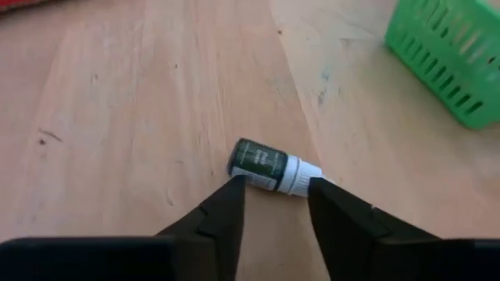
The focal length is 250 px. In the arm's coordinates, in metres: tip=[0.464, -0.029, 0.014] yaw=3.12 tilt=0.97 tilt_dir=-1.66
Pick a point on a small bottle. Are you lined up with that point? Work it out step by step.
Small bottle: pixel (276, 171)
Where the gripper would land, going straight down: (275, 186)
Error right in the image ≈ 0.000 m
Error up in the image ≈ 0.005 m
Image right, in the arm's axes = (cos(yaw), sin(yaw)) = (cos(3.12), sin(3.12)) = (-1.000, 0.022)
Image up, in the arm's axes = (-sin(yaw), cos(yaw)) = (-0.022, -1.000)
Move = error right × image right + error up × image up = 0.000 × (-1.000, 0.022) + 0.005 × (-0.022, -1.000) = (0.000, -0.005) m
Target = tip + move = (0.464, -0.029) + (0.000, -0.005) = (0.464, -0.034) m
Length of the move = √(0.000² + (-0.005)²) = 0.005 m
Lined up (within 0.02 m)? 0.005 < 0.02, so yes
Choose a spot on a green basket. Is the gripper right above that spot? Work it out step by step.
Green basket: pixel (443, 32)
Where the gripper would land, going straight down: (275, 186)
Error right in the image ≈ 0.098 m
Error up in the image ≈ 0.089 m
Image right, in the arm's axes = (cos(yaw), sin(yaw)) = (cos(3.12), sin(3.12)) = (-1.000, 0.022)
Image up, in the arm's axes = (-sin(yaw), cos(yaw)) = (-0.022, -1.000)
Move = error right × image right + error up × image up = 0.098 × (-1.000, 0.022) + 0.089 × (-0.022, -1.000) = (-0.100, -0.087) m
Target = tip + move = (0.464, -0.029) + (-0.100, -0.087) = (0.364, -0.116) m
Length of the move = √((-0.100)² + (-0.087)²) = 0.133 m
Lined up (within 0.02 m)? 0.133 ≥ 0.02, so no
